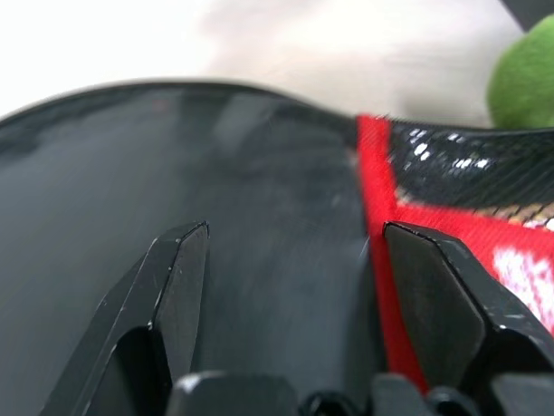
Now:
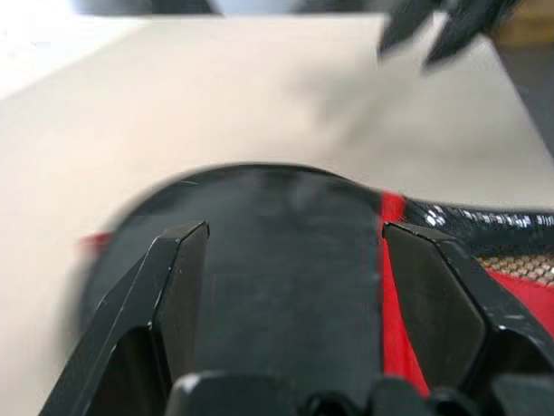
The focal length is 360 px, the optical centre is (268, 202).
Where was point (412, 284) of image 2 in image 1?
on the gripper
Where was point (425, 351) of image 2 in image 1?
on the gripper
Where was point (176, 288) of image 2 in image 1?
on the gripper
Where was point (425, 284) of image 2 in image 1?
on the gripper
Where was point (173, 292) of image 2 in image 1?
on the gripper
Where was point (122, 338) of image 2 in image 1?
on the gripper
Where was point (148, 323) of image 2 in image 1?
on the gripper
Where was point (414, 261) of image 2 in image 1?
on the gripper
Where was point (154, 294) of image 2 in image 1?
on the gripper
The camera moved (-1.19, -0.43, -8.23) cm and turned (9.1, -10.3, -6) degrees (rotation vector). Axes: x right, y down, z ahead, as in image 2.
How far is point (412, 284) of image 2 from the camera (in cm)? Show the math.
Same point in image 1: it moves with the camera, so can't triangulate
Estimated depth ~ 8.6 cm
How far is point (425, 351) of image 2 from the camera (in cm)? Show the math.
Same point in image 1: it moves with the camera, so can't triangulate
Estimated depth ~ 7.7 cm
